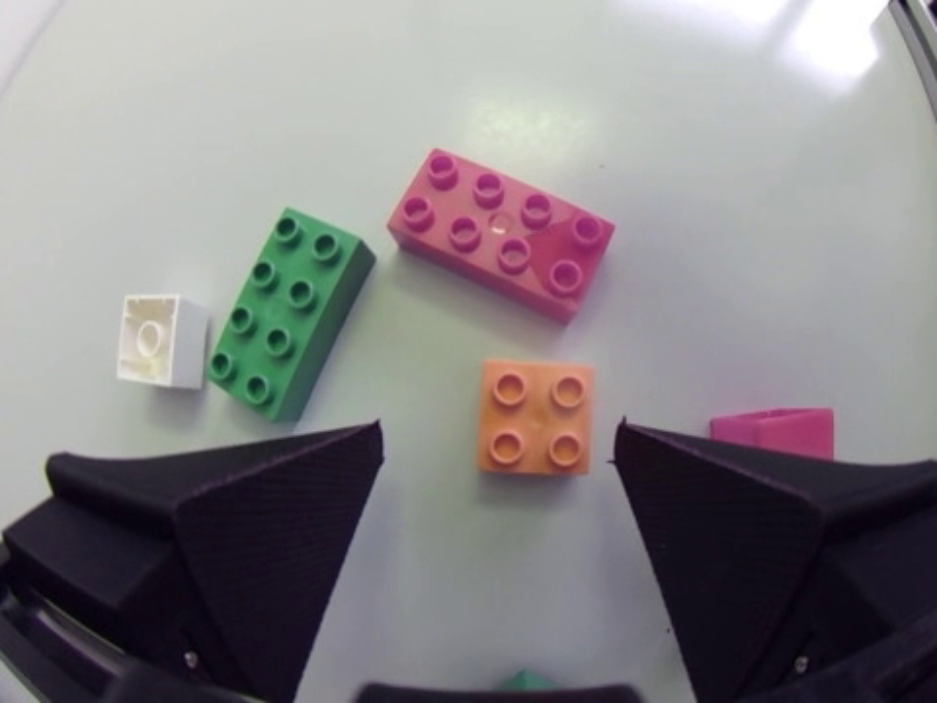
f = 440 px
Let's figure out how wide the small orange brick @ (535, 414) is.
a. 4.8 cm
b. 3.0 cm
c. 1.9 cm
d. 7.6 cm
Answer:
b
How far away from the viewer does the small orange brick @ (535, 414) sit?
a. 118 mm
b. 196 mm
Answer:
a
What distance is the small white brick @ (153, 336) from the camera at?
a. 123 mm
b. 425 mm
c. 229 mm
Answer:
a
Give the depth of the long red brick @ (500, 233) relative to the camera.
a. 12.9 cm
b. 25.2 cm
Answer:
a
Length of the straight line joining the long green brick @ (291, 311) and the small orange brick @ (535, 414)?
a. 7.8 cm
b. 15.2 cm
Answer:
a
